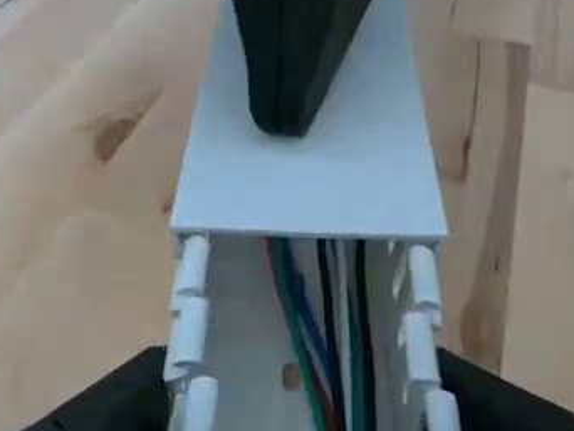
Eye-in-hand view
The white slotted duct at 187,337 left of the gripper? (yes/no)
Yes.
